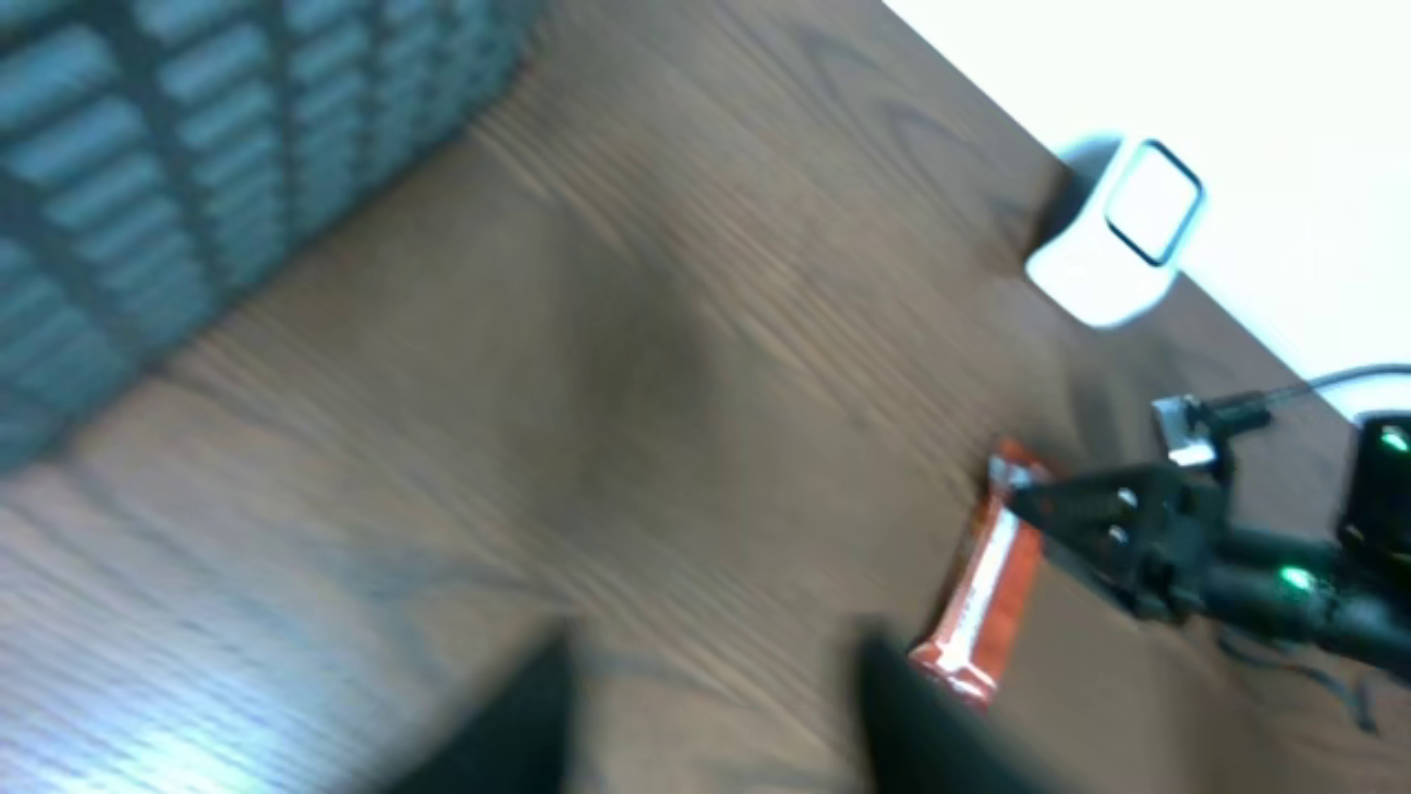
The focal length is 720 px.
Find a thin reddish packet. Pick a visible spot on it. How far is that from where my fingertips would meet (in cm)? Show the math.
Where the fingertips would meet: pixel (703, 651), depth ≈ 9.5 cm
Thin reddish packet: pixel (962, 651), depth ≈ 42.4 cm
Ahead = object depth - fingertip depth = 42.4 - 9.5 = 32.9 cm
Right of the fingertips ≈ 15.0 cm
Down from the fingertips ≈ 11.7 cm
Total distance = √(ahead² + right² + down²) = √(32.9² + 15.0² + 11.7²) = 38.0 cm
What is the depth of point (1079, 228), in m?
0.527
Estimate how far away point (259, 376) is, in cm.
32.9
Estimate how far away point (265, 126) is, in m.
0.214
